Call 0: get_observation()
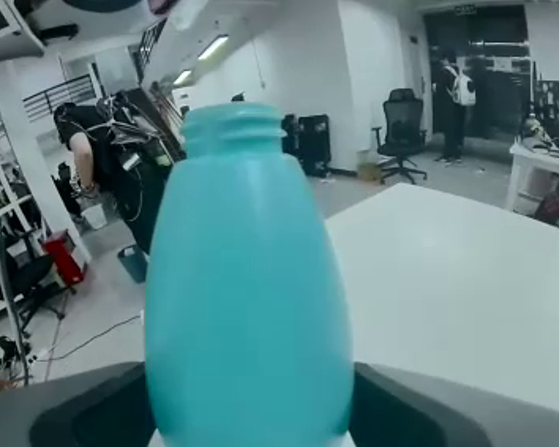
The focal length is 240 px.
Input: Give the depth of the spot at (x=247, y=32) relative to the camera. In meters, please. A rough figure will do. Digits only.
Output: 3.8
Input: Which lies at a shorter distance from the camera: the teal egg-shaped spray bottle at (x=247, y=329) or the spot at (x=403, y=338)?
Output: teal egg-shaped spray bottle at (x=247, y=329)
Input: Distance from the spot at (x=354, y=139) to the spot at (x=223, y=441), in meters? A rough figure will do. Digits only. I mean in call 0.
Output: 3.7
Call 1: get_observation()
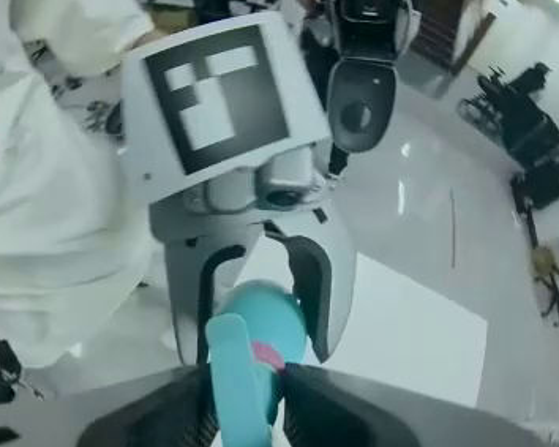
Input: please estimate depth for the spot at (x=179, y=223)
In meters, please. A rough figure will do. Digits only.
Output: 0.1
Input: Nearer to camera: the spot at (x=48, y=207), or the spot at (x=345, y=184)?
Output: spot at (x=48, y=207)
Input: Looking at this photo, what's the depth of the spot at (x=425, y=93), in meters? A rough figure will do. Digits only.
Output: 2.8
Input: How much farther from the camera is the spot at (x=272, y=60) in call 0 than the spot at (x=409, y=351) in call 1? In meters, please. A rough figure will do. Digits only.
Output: 3.2
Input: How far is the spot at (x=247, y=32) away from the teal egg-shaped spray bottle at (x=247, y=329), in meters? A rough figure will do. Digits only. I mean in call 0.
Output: 5.2
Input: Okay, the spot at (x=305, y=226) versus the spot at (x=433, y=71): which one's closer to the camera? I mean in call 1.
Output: spot at (x=305, y=226)
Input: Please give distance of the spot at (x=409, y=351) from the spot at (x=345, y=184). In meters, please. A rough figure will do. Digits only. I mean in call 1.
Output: 1.6
